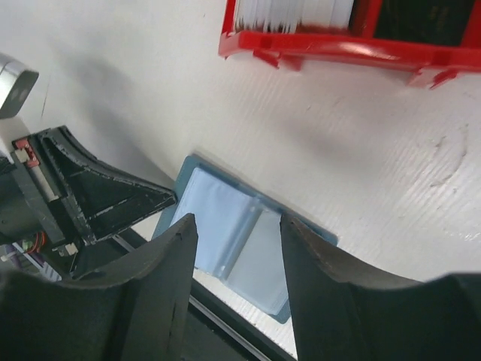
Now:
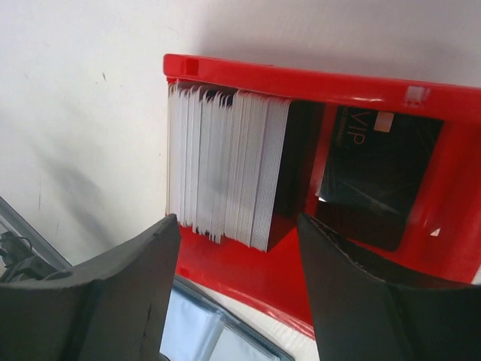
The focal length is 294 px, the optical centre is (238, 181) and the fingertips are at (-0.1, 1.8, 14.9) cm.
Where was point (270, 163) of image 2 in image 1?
out of view
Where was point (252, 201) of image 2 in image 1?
out of view
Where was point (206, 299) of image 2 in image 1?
[243, 185]
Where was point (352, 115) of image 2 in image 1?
out of view
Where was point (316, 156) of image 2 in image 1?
out of view
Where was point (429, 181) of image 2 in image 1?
out of view
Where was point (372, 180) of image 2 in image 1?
out of view
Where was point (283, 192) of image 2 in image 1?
out of view
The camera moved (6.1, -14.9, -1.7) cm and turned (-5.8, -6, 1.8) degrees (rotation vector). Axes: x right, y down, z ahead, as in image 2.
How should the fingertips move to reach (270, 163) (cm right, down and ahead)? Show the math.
Same point in image 1: out of view, so can't triangulate
Depth by eye ≈ 14.8 cm
Right of the camera = (x − centre x) × depth / focal length = (270 − 238) × 14.8 / 294 = 1.6 cm
Down from the camera = (y − centre y) × depth / focal length = (163 − 181) × 14.8 / 294 = -0.9 cm
From the fingertips = (right, down, depth) − fingertips = (1.6, -0.9, 14.8) − (-0.1, 1.8, 14.9) = (1.7, -2.7, -0.1) cm
Is that point where the fingertips would close? no
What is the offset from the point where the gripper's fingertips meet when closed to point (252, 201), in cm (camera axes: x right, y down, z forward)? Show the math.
Same point in image 1: out of view, so can't triangulate
Depth by eye ≈ 16.0 cm
Right of the camera = (x − centre x) × depth / focal length = (252 − 238) × 16.0 / 294 = 0.8 cm
Down from the camera = (y − centre y) × depth / focal length = (201 − 181) × 16.0 / 294 = 1.1 cm
From the fingertips = (right, down, depth) − fingertips = (0.8, 1.1, 16.0) − (-0.1, 1.8, 14.9) = (0.9, -0.7, 1.1) cm
Is that point where the fingertips would close? maybe
